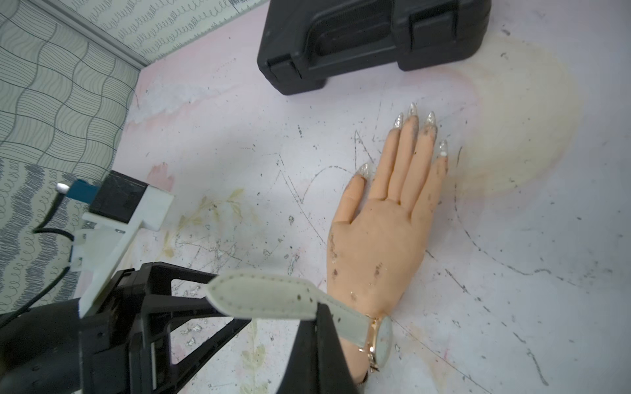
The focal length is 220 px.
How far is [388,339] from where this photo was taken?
0.591 feet

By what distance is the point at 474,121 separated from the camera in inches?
7.81

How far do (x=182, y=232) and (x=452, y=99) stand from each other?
411 mm

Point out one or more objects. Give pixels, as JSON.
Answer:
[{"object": "watch", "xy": [382, 341]}]

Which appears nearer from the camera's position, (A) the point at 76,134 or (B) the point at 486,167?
(B) the point at 486,167

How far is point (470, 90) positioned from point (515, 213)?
0.363ft

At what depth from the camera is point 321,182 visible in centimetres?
26.0

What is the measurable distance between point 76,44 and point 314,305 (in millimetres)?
841

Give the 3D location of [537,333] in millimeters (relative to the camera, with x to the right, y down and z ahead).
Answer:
(154, 90, 151)

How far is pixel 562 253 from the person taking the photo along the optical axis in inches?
6.07

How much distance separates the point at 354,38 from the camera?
0.806 feet

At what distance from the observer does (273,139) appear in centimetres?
31.3

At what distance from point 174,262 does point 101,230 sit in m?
0.231

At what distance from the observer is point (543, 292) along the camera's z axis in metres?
0.154

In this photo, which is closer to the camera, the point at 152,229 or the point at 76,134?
the point at 152,229

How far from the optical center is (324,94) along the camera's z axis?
0.942 ft

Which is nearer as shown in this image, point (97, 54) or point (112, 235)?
point (112, 235)

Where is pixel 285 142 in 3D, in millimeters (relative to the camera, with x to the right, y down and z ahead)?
(-37, -65, 303)
